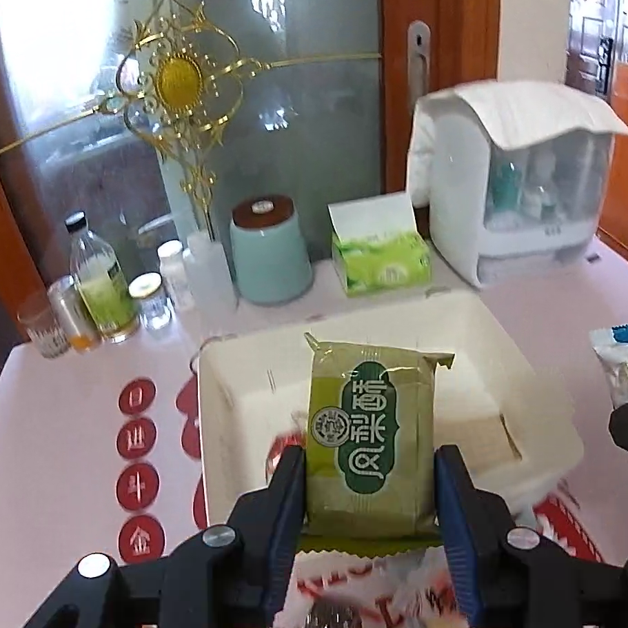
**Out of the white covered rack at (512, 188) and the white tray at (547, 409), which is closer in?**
the white tray

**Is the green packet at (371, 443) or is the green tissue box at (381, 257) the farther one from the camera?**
the green tissue box

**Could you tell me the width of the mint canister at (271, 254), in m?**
0.103 metres

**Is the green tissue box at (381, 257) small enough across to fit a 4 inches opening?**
nope

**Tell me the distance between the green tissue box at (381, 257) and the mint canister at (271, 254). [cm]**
15.3 centimetres

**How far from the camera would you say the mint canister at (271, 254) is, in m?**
0.549 metres

